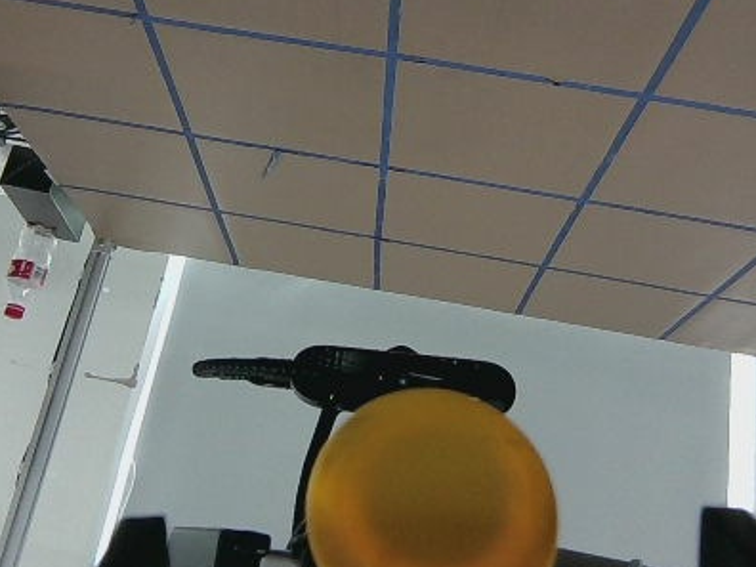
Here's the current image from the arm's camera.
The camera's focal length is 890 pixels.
**Question:** remaining gripper advance to the yellow button?
**Answer:** 0.061 meters

**Question:** What lateral offset separates the yellow button from the gripper's fingertips?
**Answer:** 0.006 meters to the right

